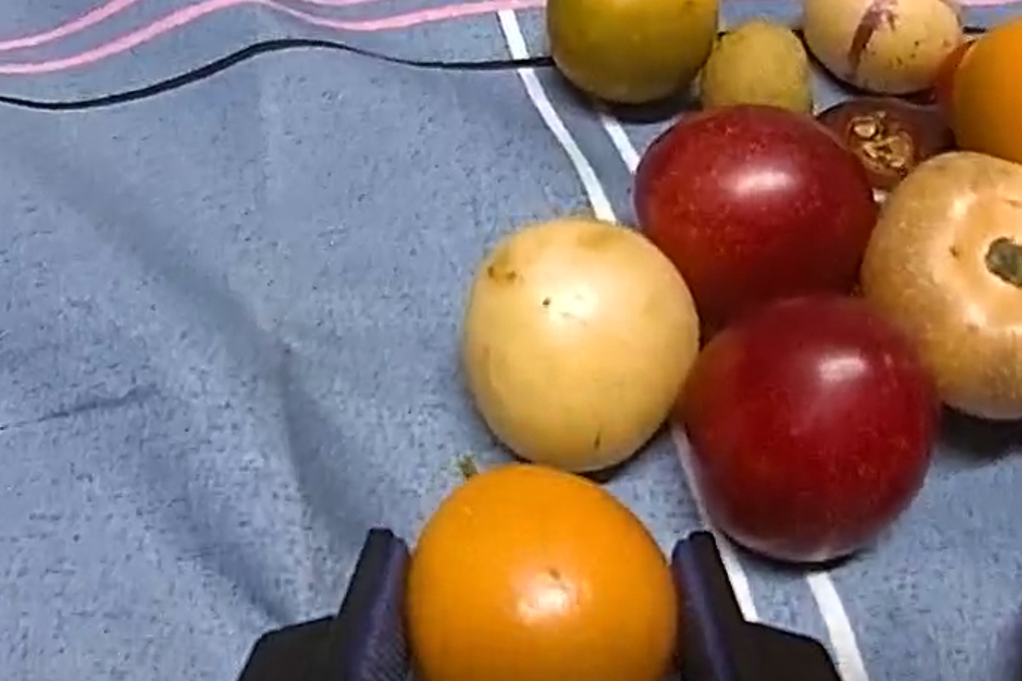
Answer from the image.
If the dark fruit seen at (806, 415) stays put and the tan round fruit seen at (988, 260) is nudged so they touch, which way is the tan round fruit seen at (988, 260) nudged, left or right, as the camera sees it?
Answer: left
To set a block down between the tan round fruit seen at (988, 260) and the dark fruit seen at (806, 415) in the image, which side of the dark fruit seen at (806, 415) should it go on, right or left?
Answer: right
